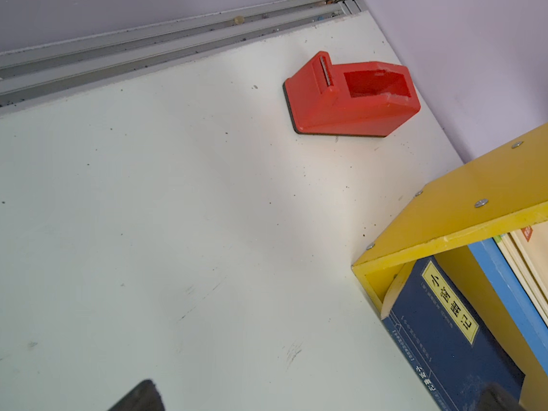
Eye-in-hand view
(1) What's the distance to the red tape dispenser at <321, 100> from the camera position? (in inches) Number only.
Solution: 12.7
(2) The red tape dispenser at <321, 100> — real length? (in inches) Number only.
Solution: 6.1
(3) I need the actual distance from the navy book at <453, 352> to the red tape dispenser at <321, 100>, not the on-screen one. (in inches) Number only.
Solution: 11.5
